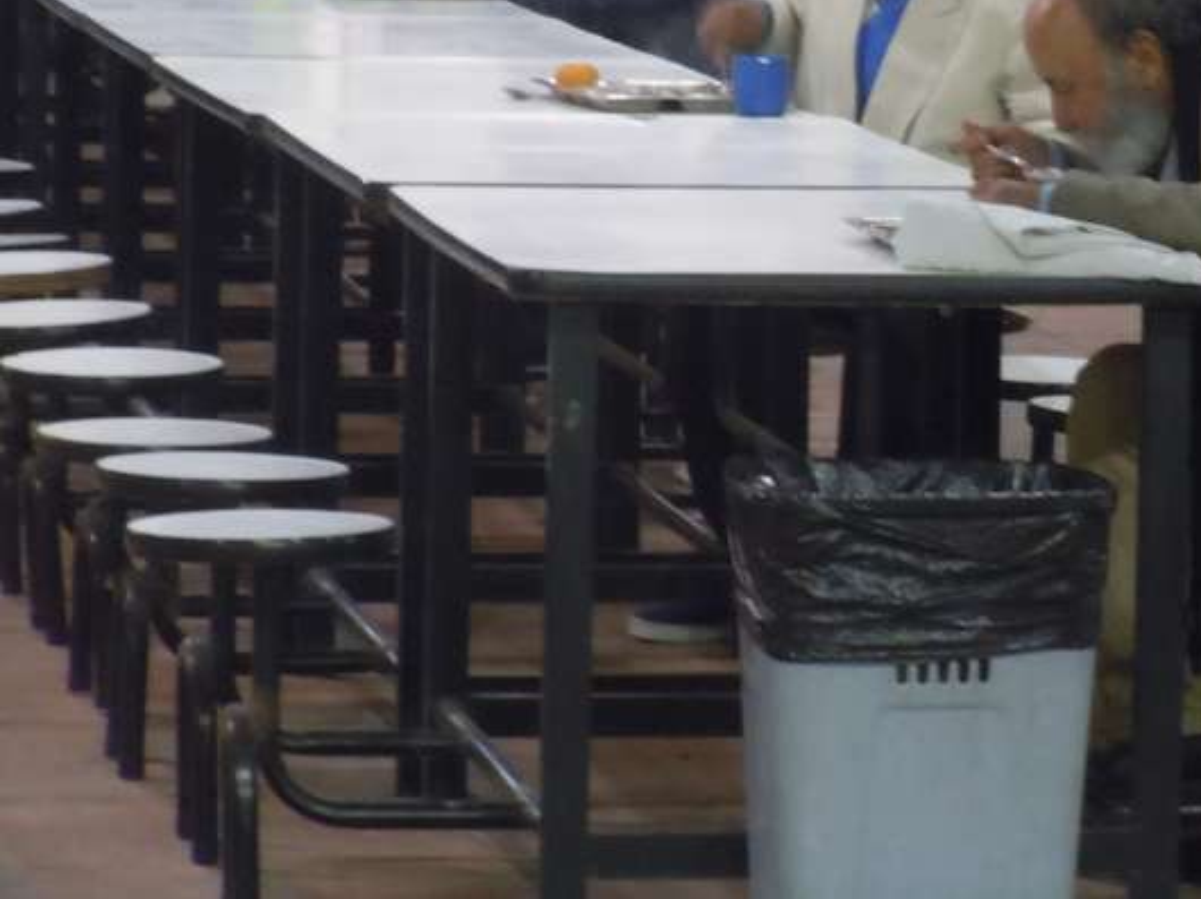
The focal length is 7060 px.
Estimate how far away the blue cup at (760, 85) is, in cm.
985.7
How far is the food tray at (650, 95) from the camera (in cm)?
1006.3
